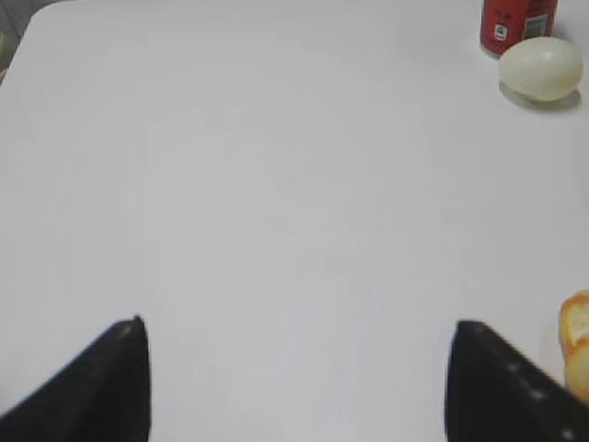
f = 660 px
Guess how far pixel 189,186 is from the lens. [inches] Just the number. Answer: 18.6
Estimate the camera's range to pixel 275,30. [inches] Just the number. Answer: 23.3
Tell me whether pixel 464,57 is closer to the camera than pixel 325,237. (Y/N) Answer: N
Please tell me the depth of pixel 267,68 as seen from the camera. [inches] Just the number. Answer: 21.9
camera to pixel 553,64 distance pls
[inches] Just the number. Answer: 18.0
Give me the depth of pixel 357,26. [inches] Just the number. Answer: 22.8
